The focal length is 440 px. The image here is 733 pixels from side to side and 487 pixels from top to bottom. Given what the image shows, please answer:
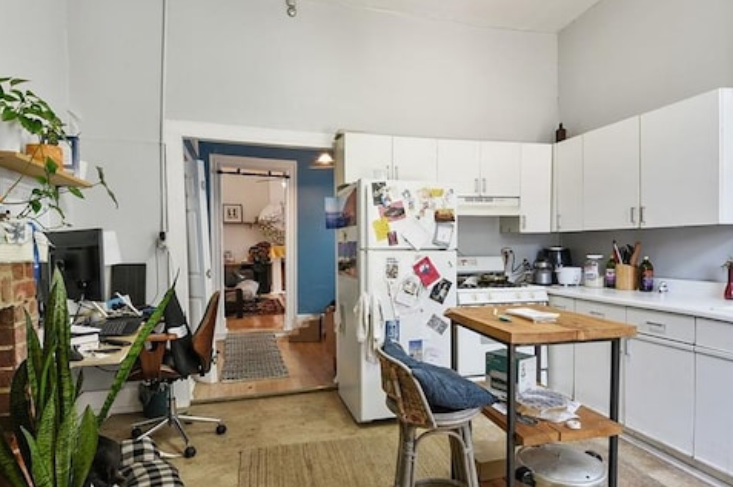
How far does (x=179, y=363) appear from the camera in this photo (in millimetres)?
2699

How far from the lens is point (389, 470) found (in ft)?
7.75

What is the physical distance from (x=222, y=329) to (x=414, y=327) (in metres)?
3.47

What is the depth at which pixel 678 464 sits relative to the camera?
7.69 feet

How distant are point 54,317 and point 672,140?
3.26 m

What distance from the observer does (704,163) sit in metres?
2.51

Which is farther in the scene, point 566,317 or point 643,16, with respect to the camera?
point 643,16

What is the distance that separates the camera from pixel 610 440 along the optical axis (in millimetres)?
1734

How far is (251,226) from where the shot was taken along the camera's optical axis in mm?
7965

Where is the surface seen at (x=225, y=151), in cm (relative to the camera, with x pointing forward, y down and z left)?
(554, -115, 176)

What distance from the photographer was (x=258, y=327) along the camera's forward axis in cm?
603

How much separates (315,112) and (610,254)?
2677 mm

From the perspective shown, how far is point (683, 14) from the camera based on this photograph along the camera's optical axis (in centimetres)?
293

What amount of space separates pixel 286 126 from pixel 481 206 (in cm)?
172

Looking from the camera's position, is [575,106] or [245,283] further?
[245,283]

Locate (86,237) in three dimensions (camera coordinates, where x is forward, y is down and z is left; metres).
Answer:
(2.48, -0.03, 1.55)

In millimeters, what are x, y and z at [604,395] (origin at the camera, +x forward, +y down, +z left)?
(2862, 1013, -1586)

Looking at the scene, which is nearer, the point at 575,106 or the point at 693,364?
the point at 693,364

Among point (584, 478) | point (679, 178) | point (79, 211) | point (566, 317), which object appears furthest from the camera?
point (79, 211)

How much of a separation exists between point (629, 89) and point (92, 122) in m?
4.01

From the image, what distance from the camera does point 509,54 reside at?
4048 mm

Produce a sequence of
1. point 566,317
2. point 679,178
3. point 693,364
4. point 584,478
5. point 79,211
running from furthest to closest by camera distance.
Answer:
point 79,211
point 679,178
point 693,364
point 566,317
point 584,478

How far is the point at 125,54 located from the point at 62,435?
2.87 meters
